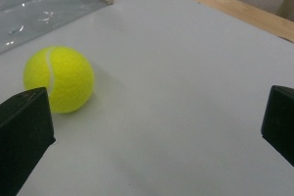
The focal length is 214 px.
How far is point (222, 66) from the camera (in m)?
0.278
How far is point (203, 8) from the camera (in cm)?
36.4
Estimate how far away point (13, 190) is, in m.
0.065
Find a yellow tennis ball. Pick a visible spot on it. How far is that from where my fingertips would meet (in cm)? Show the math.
Where the fingertips would meet: pixel (158, 110), depth ≈ 11.2 cm
Yellow tennis ball: pixel (58, 78), depth ≈ 18.8 cm
Ahead = object depth - fingertip depth = 18.8 - 11.2 = 7.6 cm
Right of the fingertips ≈ -8.3 cm
Down from the fingertips ≈ -2.3 cm
Distance = √(ahead² + right² + down²) = √(7.6² + (-8.3)² + (-2.3)²) = 11.5 cm
